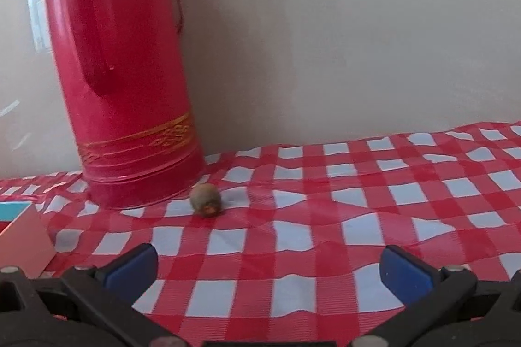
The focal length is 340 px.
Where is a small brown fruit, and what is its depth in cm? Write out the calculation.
Pixel: (207, 199)
Opposite edges: (202, 183), (209, 217)
Apparent size = sqrt((209 - 202)**2 + (217 - 183)**2) = 35 px
Real size ~ 3.2 cm
Depth = focal length * real size / apparent size = 340 * 3.2 / 35 = 31.1 cm
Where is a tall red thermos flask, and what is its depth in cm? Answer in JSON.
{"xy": [127, 47], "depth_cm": 29.1}
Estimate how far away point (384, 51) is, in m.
0.412
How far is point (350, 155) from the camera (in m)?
0.393
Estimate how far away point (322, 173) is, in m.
0.357
